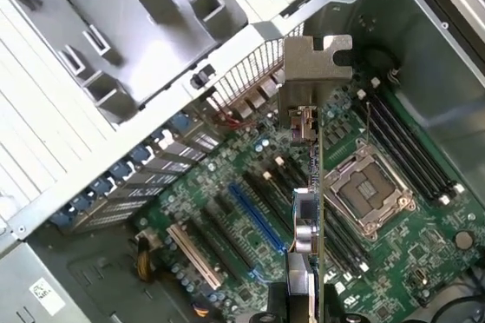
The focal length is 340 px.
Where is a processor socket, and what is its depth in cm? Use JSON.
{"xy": [365, 188], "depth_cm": 38.3}
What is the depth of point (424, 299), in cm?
38.2
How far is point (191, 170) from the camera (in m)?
0.388
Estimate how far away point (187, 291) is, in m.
0.385
